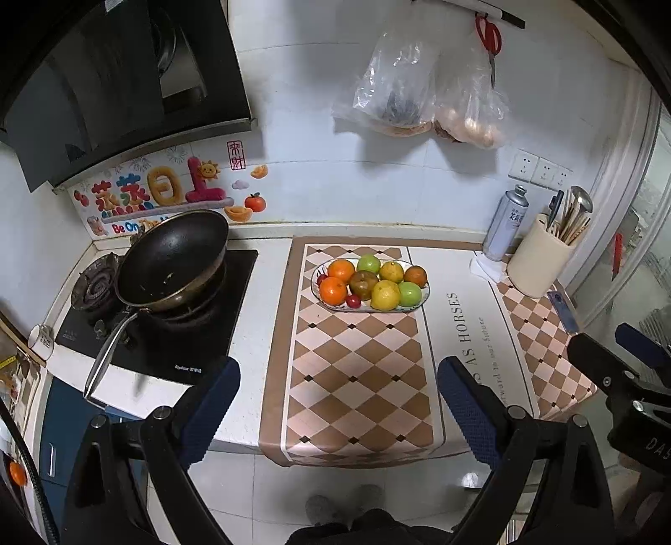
Give me the range from the camera to the pan. -> 562 millimeters
Give an estimate of the distance between the surface at <289, 206> and the checkered mat at <357, 377>. -> 475 millimeters
Can you tell how far the oval plate is from the camera? -> 570 millimeters
